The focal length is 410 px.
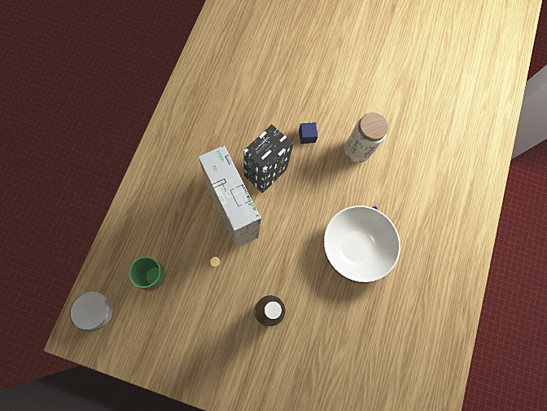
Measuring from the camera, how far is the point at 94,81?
1.996m

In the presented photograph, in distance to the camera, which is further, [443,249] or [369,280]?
[443,249]

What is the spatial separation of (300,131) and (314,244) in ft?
0.936

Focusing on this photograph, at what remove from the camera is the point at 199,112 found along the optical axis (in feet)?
3.533

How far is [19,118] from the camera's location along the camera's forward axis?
1.925m

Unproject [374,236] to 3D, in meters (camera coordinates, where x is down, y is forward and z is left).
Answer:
(0.076, 1.014, -0.246)

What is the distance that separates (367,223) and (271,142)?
319 millimetres

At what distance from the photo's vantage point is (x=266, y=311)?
0.735 m

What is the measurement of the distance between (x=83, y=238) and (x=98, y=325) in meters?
1.018

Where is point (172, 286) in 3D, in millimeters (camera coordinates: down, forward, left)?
(188, 960, 236)

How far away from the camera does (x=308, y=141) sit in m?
1.060

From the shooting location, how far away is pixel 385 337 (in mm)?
961

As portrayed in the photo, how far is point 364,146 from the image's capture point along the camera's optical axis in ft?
3.171

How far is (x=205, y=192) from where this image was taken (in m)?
1.023

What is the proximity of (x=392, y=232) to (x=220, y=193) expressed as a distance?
0.431 metres

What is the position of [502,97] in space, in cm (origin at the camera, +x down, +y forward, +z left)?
(-29.6, 114.4, -62.9)

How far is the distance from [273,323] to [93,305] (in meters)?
0.409

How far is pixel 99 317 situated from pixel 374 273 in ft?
2.051

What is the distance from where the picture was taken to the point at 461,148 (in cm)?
109.6
